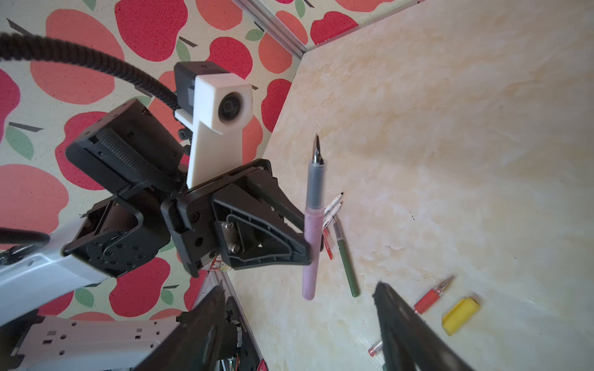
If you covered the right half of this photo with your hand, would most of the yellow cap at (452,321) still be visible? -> no
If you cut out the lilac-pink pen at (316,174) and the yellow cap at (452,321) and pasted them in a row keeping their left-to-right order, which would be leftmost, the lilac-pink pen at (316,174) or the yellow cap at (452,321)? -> the lilac-pink pen
